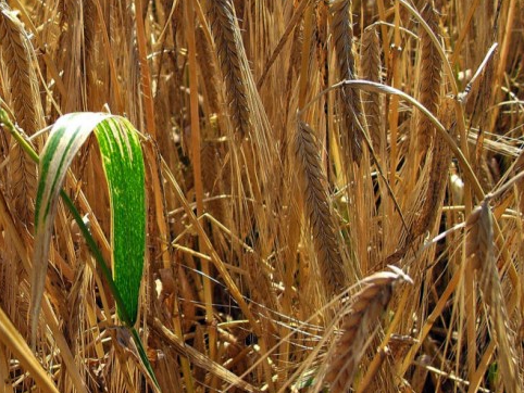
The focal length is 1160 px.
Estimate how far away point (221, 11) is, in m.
0.597
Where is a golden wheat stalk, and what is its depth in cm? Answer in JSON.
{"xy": [359, 331], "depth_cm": 44.5}
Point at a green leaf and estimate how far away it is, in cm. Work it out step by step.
Pixel: (121, 203)
Edge pixels: (90, 112), (123, 320)
Size in the image = sqrt((123 - 90)**2 + (320 - 112)**2) = 211 px
Real size ~ 9.0 cm
Depth = focal length * real size / size in the image = 1160 * 9.0 / 211 = 49.5 cm
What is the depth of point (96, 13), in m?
0.627
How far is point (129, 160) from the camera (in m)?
0.496
